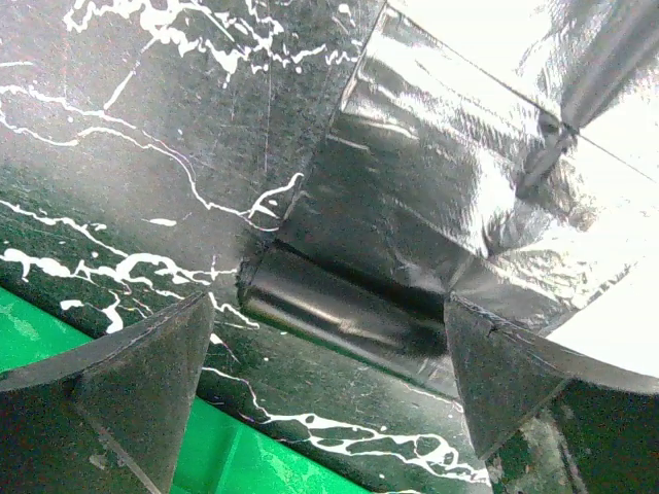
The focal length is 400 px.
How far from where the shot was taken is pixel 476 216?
0.147 meters

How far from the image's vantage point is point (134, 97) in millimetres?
138

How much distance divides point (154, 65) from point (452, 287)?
5.33 inches

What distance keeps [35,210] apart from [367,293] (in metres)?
0.140

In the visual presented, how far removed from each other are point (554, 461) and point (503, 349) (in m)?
0.028

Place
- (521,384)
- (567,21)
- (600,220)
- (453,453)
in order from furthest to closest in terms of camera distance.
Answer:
1. (453,453)
2. (600,220)
3. (567,21)
4. (521,384)

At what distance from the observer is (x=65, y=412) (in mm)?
68

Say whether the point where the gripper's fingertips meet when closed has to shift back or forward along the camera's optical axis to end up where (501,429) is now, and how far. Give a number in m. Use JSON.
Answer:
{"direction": "back", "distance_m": 0.050}

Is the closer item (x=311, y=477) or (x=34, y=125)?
(x=34, y=125)

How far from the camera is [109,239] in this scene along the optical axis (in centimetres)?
16.6

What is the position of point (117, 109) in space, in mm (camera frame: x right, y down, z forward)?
(-75, -50, 141)

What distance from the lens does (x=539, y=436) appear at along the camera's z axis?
3.22 inches

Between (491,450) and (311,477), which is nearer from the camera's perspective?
(491,450)

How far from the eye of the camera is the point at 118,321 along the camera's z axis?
187 millimetres

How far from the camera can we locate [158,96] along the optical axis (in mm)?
137

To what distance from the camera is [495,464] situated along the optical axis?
0.103m

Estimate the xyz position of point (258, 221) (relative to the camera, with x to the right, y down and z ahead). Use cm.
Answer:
(-2.8, -1.1, 15.6)

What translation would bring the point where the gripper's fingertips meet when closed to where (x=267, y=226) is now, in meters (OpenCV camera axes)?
(-0.023, -0.029, 0.008)

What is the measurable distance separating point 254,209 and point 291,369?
8.2 centimetres

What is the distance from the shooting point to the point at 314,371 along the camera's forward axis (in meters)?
0.189

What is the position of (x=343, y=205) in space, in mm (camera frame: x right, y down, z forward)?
(5, -17, 150)

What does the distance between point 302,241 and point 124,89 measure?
0.082 metres

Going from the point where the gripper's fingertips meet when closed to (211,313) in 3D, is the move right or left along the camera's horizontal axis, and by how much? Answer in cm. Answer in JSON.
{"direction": "left", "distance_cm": 4.3}

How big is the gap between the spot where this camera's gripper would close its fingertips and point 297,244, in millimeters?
26

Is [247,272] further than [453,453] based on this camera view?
No

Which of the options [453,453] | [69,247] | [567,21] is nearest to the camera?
[567,21]
